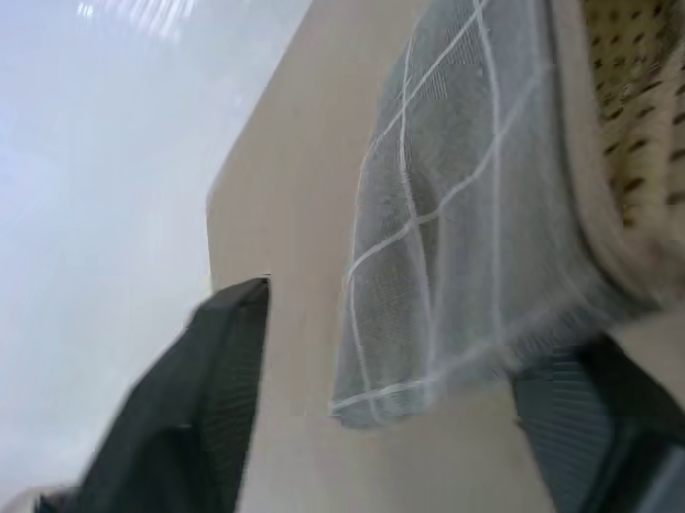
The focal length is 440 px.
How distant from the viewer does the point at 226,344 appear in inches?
2.77

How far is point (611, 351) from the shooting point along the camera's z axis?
71mm

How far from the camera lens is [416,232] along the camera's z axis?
0.109 metres

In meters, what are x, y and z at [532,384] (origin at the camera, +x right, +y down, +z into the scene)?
(0.036, 0.025, 0.082)

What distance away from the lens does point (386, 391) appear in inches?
4.34

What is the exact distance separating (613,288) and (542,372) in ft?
0.085

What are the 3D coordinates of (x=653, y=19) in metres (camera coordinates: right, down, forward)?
(0.106, -0.081, 0.146)

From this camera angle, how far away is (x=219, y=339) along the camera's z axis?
7.0cm

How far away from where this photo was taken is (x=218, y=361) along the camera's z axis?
67 mm

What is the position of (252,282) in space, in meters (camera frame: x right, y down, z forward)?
(-0.021, 0.006, 0.103)

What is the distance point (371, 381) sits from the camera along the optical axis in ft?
0.382

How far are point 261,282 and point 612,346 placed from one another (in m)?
0.073

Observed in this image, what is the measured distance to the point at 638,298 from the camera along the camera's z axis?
58mm

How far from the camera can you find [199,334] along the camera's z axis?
0.072m
